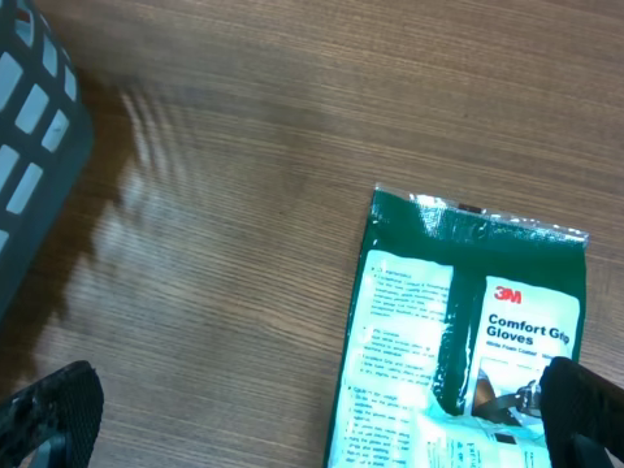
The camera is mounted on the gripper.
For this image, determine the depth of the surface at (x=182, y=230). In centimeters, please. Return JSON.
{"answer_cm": 26.7}
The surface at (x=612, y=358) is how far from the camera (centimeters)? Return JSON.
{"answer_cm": 24.9}
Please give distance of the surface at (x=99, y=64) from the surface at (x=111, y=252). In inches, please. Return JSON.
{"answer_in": 5.3}
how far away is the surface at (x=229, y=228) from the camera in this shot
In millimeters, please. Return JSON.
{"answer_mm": 267}
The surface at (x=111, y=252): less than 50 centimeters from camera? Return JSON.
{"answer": true}
